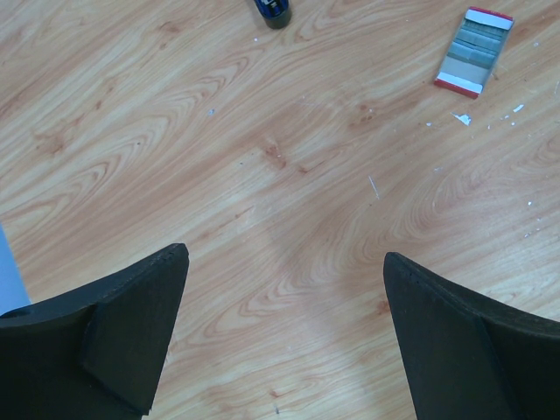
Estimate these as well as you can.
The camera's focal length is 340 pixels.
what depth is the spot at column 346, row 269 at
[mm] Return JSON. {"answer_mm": 304}
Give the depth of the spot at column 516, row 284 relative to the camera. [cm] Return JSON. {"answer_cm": 27.2}
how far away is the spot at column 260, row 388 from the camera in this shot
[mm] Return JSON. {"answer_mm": 316}
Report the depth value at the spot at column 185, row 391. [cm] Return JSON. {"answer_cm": 33.3}
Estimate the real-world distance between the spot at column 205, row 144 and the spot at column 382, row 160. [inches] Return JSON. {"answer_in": 6.8}
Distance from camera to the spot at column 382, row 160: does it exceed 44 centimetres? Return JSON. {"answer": false}
